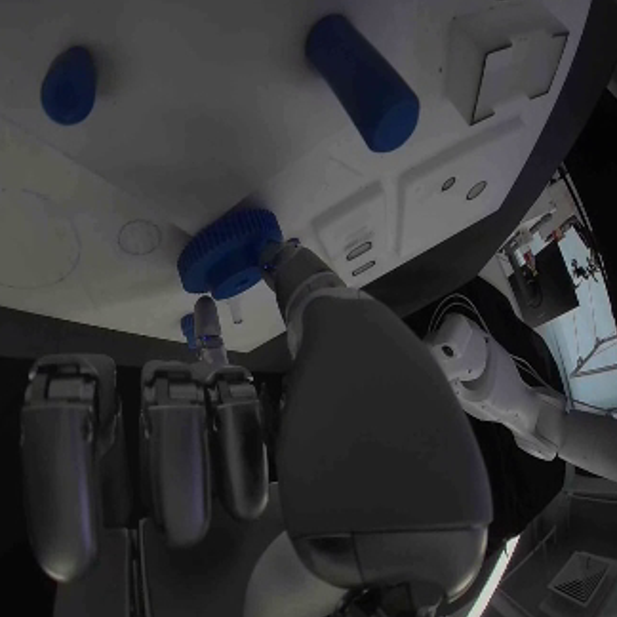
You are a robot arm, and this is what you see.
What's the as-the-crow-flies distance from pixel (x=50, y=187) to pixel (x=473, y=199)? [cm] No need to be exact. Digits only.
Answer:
30
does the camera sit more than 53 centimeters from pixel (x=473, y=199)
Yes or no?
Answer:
no
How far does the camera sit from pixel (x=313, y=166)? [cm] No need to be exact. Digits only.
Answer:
13
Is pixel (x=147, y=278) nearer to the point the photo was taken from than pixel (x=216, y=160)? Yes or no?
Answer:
no
